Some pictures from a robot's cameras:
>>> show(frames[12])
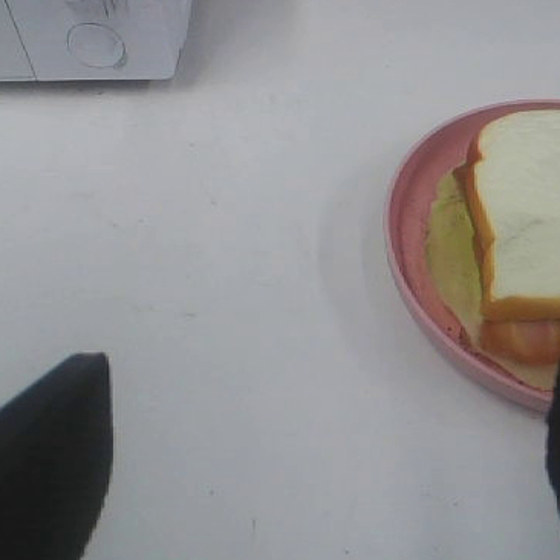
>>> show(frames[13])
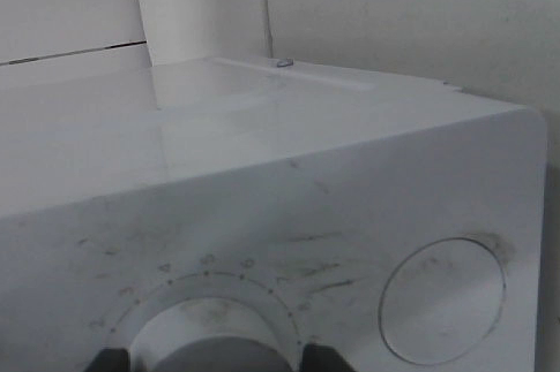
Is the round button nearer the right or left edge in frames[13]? right
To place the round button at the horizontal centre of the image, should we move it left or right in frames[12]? right
